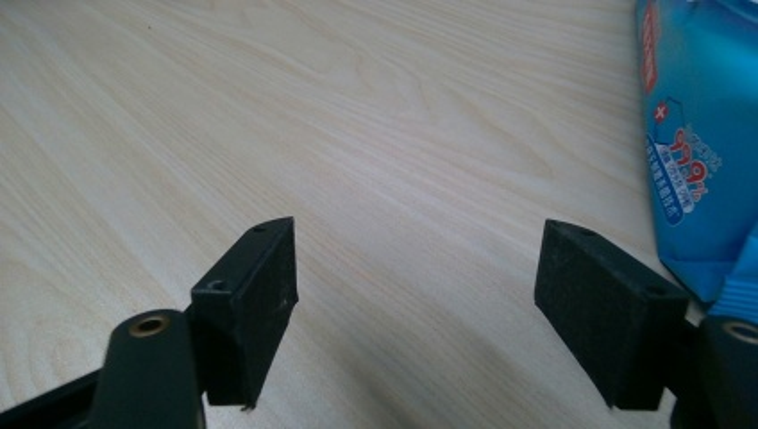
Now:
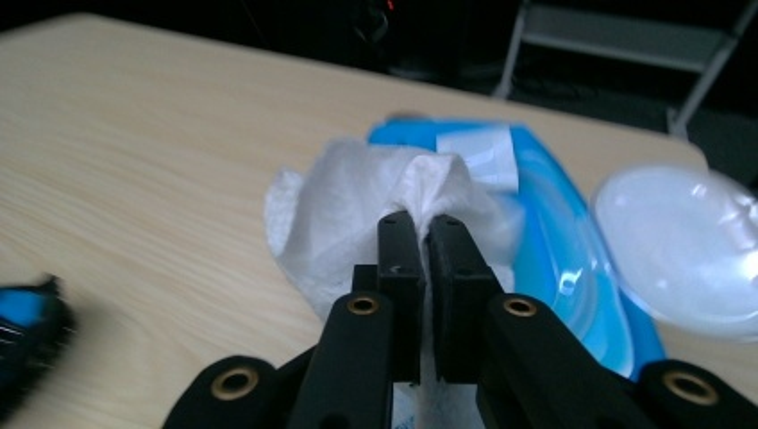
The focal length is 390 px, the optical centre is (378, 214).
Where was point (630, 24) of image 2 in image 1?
out of view
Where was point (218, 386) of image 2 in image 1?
on the gripper
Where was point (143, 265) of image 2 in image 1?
[394, 23]
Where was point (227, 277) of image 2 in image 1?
[484, 41]
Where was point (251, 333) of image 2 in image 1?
[518, 87]
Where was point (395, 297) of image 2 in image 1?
on the gripper
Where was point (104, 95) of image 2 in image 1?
out of view
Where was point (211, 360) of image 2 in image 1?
[480, 102]
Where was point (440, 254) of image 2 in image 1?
on the gripper
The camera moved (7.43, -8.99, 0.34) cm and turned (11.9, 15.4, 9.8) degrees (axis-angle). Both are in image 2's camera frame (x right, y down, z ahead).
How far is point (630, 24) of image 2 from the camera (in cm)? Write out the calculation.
Match in image 1: out of view, so can't triangulate
Estimated depth: about 145.9 cm
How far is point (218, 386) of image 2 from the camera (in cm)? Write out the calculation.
Match in image 1: it moves with the camera, so can't triangulate
Estimated depth: about 5.5 cm
